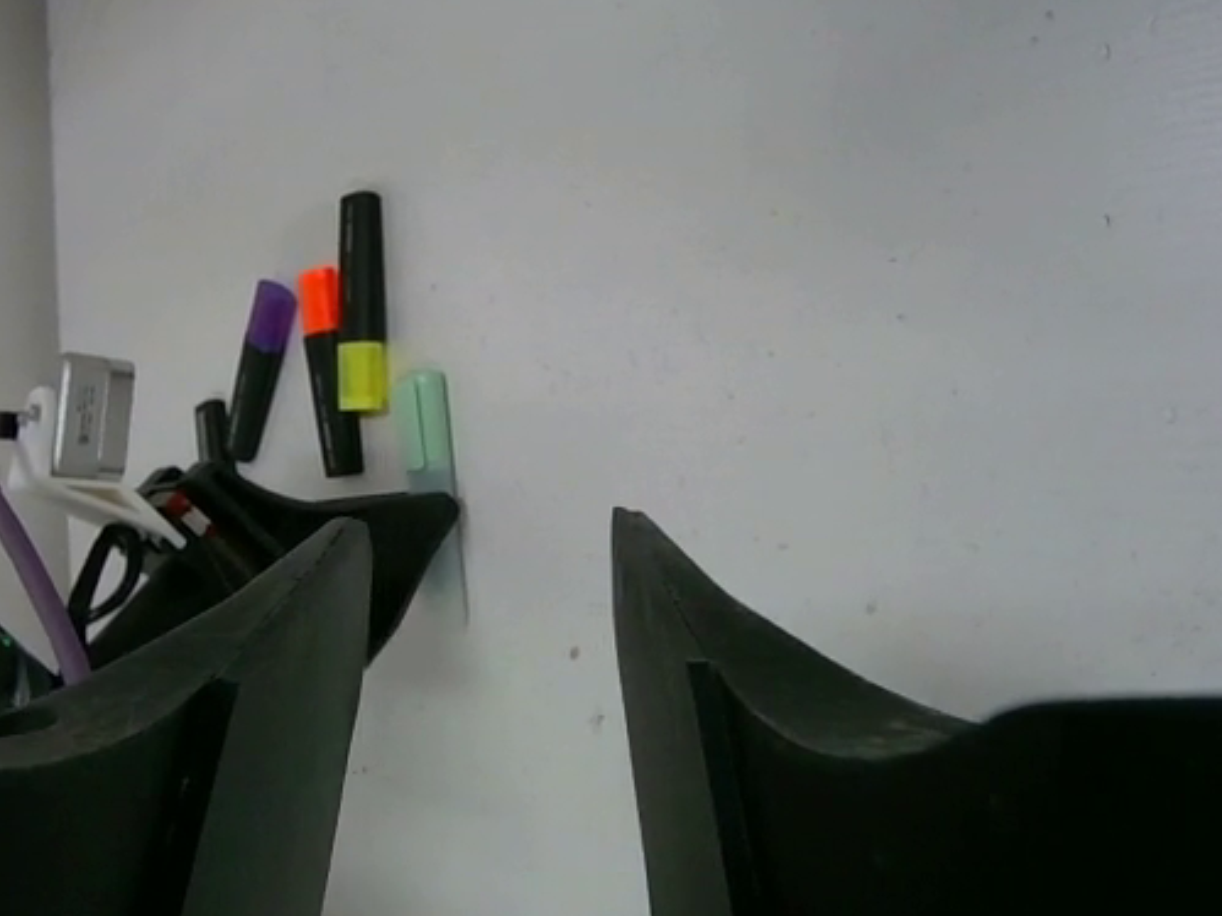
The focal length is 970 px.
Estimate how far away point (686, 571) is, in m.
0.11
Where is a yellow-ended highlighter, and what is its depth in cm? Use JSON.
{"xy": [363, 292], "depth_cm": 45.7}
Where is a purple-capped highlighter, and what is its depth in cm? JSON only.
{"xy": [270, 317], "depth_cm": 51.4}
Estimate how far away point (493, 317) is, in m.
0.41
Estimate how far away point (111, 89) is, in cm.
67.9
